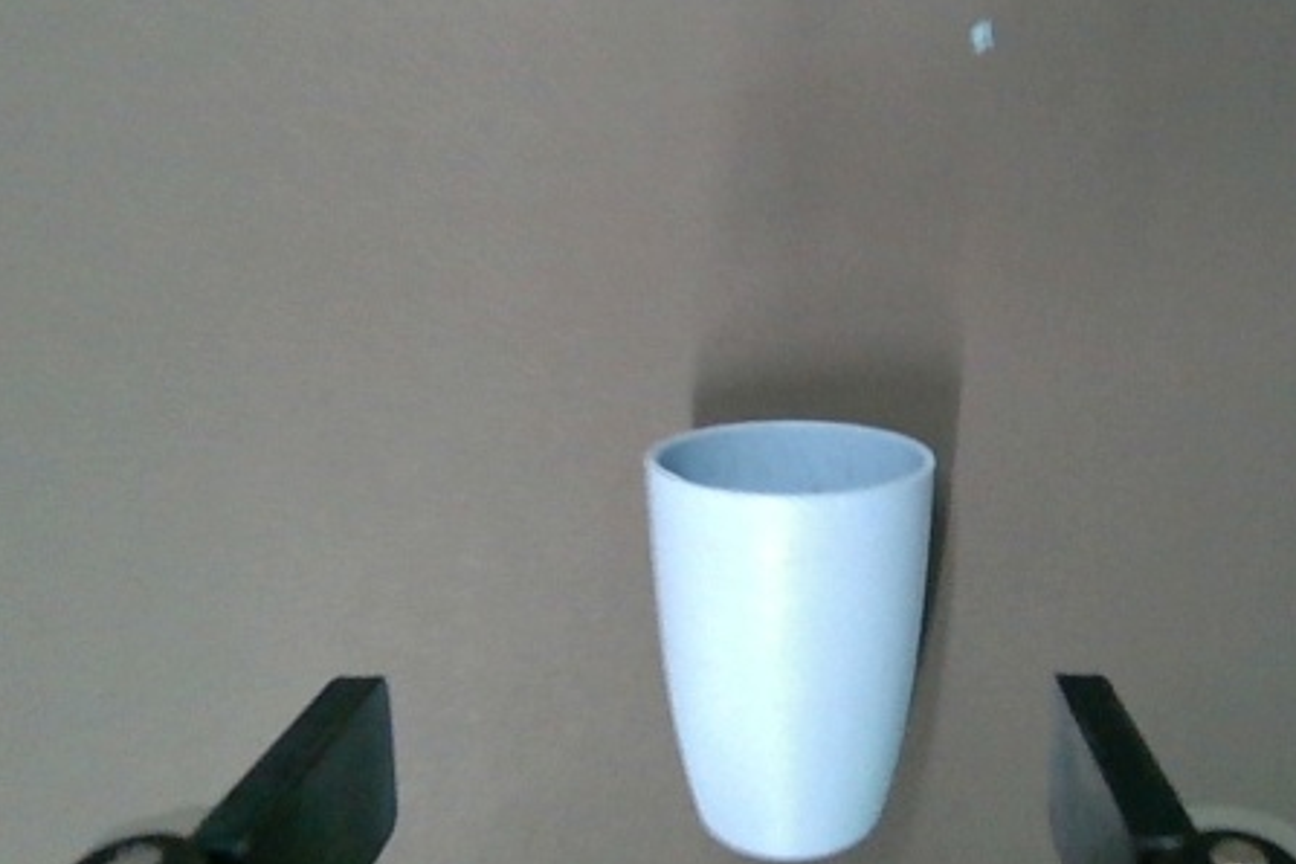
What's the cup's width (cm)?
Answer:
~6.9 cm
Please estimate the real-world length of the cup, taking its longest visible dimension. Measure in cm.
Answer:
~12.0 cm
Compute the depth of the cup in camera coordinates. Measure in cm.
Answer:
~27.1 cm
